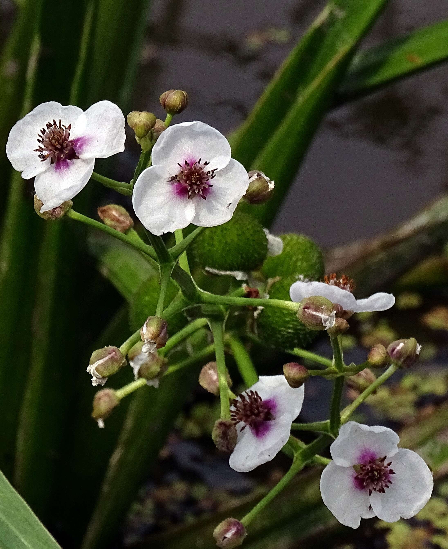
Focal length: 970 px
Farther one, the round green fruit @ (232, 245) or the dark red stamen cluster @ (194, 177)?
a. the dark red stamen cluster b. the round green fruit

b

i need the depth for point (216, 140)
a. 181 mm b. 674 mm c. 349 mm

a

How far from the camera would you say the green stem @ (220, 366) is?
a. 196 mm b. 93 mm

a

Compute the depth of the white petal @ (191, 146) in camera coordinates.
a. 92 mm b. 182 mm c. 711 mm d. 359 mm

b

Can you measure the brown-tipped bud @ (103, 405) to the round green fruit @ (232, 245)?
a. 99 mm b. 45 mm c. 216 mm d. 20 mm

b

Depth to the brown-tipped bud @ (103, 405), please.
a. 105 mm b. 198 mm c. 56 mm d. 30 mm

b

